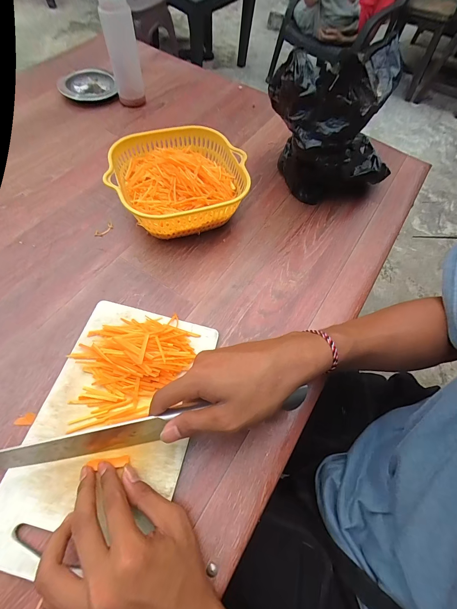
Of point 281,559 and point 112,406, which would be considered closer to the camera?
point 112,406

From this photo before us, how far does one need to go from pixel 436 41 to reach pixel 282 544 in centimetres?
285.1

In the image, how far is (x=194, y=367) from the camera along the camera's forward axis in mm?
238

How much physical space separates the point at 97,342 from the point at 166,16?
109.30 inches

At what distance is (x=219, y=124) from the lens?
22.80 inches

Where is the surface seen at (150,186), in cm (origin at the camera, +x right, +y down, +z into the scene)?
(-10.6, -16.1, 39.8)

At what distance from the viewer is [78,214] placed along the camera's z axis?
1.400 ft

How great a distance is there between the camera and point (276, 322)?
0.359 m

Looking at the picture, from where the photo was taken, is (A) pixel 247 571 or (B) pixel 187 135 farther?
(B) pixel 187 135

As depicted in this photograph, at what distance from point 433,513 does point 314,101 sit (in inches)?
16.86

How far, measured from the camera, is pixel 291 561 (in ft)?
1.172

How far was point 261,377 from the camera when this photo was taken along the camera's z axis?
0.229 m

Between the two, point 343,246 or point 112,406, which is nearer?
point 112,406

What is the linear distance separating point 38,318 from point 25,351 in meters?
0.040

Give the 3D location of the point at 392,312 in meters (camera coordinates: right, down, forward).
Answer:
(0.182, 0.008, 0.325)

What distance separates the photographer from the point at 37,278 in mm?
368

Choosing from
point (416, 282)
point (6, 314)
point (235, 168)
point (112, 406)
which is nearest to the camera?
point (112, 406)

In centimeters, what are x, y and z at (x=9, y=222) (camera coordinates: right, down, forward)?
(-30.5, -11.5, 40.7)

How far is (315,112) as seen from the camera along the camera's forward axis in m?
0.340

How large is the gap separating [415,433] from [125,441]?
0.272 metres

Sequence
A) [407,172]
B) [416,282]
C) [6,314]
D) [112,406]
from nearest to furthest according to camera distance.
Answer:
[112,406] < [6,314] < [407,172] < [416,282]

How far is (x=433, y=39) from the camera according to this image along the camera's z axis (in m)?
1.828

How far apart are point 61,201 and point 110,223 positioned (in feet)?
0.321
